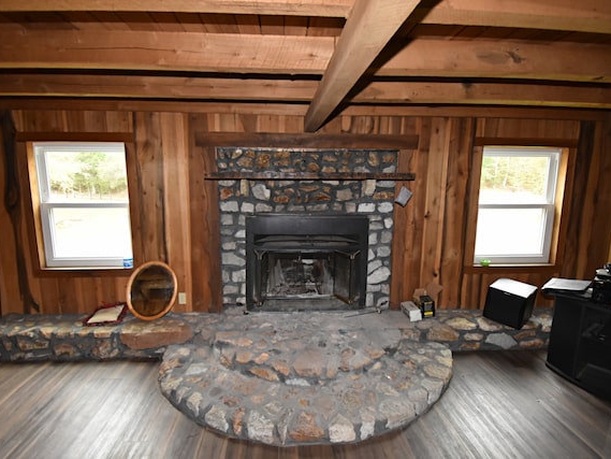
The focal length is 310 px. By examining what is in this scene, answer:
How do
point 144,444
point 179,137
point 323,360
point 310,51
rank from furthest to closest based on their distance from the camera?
1. point 179,137
2. point 323,360
3. point 144,444
4. point 310,51

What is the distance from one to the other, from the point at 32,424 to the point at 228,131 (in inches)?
101

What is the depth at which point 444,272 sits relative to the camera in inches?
126

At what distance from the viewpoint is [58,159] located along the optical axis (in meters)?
2.83

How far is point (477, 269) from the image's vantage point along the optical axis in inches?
127

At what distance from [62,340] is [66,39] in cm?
238

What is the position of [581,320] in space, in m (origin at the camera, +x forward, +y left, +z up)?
(2.48, -2.12, -0.70)

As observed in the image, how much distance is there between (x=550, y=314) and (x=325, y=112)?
305 centimetres

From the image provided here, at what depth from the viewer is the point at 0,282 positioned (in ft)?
9.30

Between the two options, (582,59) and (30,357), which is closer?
(582,59)

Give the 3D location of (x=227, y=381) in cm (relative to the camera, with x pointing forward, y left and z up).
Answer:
(229, 58, -112)

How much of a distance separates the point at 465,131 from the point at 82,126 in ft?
11.5

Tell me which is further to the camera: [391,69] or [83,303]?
[83,303]

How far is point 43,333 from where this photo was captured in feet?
8.57

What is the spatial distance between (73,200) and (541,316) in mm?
4656

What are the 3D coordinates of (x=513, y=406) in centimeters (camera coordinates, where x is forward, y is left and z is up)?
(229, -149, -127)

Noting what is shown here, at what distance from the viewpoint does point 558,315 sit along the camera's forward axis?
2.63 metres

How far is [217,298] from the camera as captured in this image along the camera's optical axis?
3.04 meters

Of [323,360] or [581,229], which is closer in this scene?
[323,360]

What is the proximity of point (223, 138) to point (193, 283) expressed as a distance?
1413mm

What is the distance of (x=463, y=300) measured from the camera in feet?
10.7

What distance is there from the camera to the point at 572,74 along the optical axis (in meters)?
1.83

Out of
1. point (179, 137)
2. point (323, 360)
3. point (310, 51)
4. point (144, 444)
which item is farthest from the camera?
point (179, 137)
